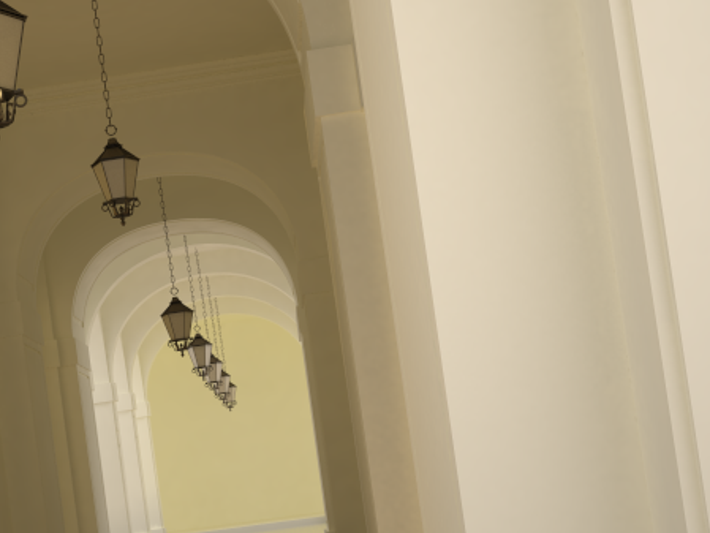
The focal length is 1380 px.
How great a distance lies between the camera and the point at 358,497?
17029 millimetres

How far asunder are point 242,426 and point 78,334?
21.6 meters

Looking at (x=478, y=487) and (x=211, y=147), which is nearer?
(x=478, y=487)

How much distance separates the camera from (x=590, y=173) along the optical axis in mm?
4370

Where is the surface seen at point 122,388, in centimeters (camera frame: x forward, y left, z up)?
(3432, 582, -303)

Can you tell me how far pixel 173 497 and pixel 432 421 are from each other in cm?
3940

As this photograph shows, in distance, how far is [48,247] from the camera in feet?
71.6

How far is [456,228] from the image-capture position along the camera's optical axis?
4.32m

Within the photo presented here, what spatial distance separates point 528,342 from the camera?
4282 millimetres

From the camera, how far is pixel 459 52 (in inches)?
174

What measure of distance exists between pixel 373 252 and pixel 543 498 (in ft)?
15.5

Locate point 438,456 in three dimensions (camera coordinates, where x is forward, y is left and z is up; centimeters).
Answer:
(466, -28, -64)

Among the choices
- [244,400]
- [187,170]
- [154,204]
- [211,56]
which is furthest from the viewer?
[244,400]

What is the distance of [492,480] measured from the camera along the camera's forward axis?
13.8 feet

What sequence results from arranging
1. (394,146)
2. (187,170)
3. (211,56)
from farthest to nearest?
(187,170), (211,56), (394,146)

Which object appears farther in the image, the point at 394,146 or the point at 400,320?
the point at 400,320

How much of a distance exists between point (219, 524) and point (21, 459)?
26.8 meters

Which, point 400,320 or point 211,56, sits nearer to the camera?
point 400,320

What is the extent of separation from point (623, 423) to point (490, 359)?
0.44 m

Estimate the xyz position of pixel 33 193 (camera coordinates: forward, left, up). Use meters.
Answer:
(17.42, 4.06, 0.93)

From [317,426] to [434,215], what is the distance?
1751cm

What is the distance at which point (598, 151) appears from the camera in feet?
14.3

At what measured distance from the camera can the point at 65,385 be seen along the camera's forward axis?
21522 millimetres
